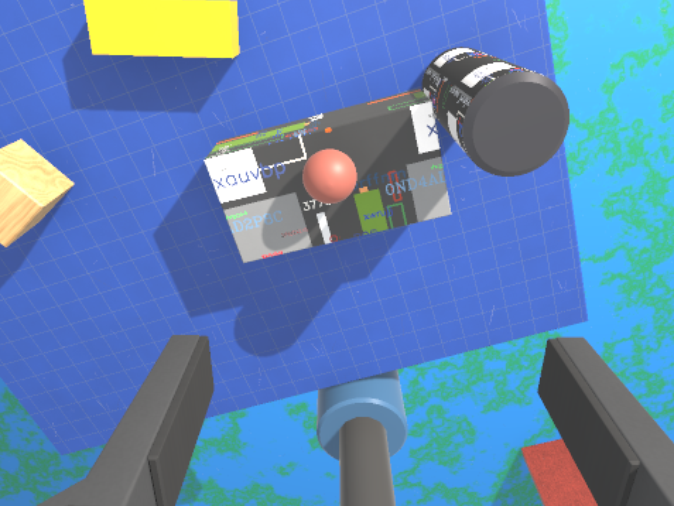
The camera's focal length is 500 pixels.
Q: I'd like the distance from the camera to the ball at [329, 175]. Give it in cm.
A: Approximately 30.7 centimetres.
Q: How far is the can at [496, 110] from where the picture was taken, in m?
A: I'd say 0.242 metres.
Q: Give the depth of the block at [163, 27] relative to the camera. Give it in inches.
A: Its depth is about 12.5 inches.
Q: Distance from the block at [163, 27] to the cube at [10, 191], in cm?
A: They're about 15.8 centimetres apart.
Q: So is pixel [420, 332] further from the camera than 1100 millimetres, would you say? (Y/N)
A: N
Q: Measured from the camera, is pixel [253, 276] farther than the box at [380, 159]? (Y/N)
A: Y
